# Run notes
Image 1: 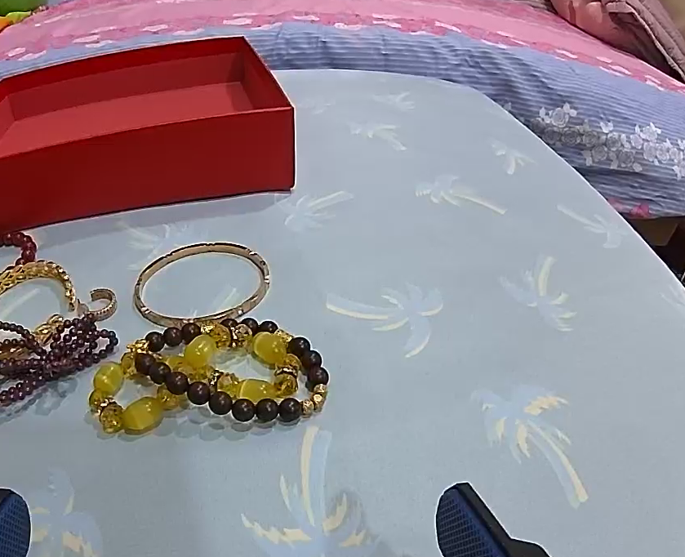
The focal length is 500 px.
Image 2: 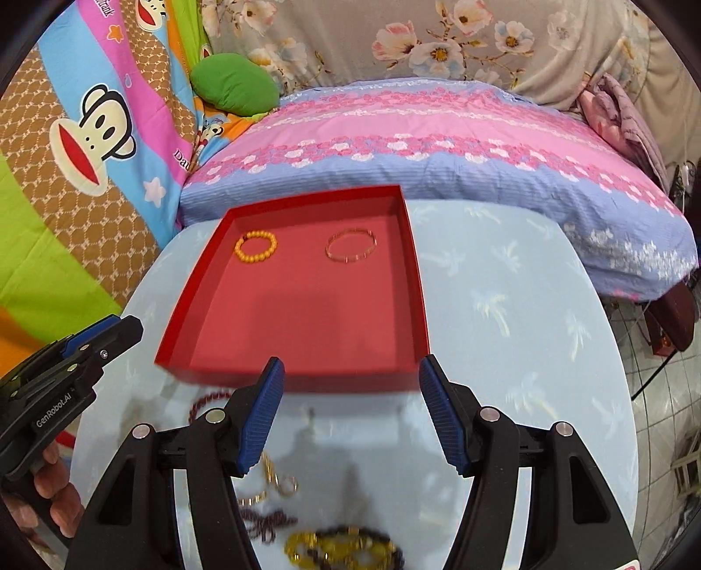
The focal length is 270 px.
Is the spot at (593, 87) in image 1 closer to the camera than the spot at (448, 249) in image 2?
no

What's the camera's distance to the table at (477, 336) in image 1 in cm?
about 21.1 cm

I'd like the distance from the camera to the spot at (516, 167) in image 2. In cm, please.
about 35.6 cm

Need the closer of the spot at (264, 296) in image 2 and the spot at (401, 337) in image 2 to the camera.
the spot at (401, 337) in image 2

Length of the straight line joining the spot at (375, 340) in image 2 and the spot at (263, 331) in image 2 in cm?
about 11.2 cm

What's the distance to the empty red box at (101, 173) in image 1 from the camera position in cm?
about 24.9 cm

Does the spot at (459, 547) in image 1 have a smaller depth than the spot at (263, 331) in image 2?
yes

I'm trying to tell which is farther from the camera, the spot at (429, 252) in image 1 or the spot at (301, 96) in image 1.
the spot at (301, 96) in image 1

